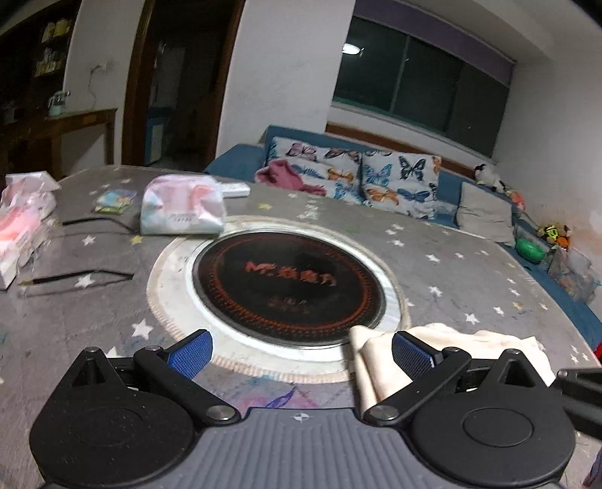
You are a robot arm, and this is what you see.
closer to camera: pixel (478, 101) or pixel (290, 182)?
pixel (290, 182)
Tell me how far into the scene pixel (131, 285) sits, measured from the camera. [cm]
25
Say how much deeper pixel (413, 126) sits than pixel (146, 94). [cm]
48
